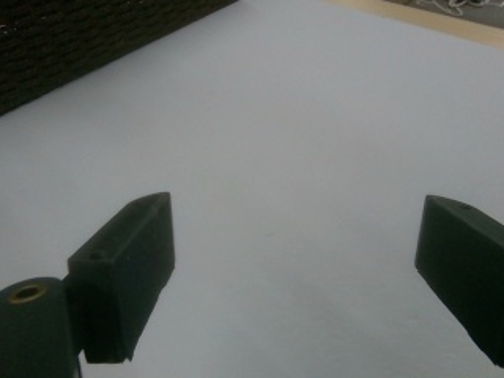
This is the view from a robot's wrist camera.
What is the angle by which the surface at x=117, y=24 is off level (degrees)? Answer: 89°
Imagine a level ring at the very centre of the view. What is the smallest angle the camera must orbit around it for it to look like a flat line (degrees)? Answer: 48°
